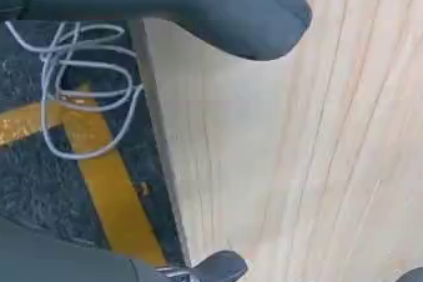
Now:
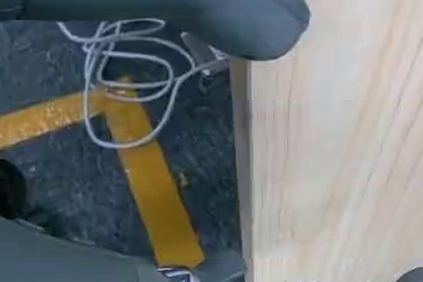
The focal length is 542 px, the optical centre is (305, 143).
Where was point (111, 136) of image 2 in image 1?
[71, 147]
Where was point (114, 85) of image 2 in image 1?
[72, 94]
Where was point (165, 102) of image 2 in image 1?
[125, 111]
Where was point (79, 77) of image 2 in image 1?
[36, 88]
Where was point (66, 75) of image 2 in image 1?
[23, 85]
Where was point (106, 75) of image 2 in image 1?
[64, 85]
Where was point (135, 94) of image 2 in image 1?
[94, 103]
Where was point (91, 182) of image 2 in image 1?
[51, 194]
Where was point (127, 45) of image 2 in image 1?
[86, 54]
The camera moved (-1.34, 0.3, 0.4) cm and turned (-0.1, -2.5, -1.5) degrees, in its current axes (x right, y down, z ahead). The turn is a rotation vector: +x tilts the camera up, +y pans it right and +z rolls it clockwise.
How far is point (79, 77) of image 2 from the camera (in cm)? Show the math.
Same point in image 1: (36, 88)
Lens distortion: small
Without the rotation = (36, 88) rotated by (0.1, 2.5, 1.5) degrees = (66, 82)
Parallax in x = 66 - 79 = -13 px
Pixels from centre = 66 - 305 = -239 px
Depth = (focal length · move right - pixels from centre · move ahead) / parallax = (542 · (-1.34) - (-239) · 0.4) / (-13) = (-726.28 - (-95.6)) / (-13) = -630.68 / (-13) = 48.5 cm
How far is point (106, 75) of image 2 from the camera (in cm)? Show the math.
Same point in image 1: (64, 85)
Lens distortion: small
Without the rotation = (64, 85) rotated by (0.1, 2.5, 1.5) degrees = (93, 79)
Parallax in x = 93 - 106 = -13 px
Pixels from centre = 93 - 305 = -212 px
Depth = (focal length · move right - pixels from centre · move ahead) / parallax = (542 · (-1.34) - (-212) · 0.4) / (-13) = (-726.28 - (-84.8)) / (-13) = -641.48 / (-13) = 49.3 cm
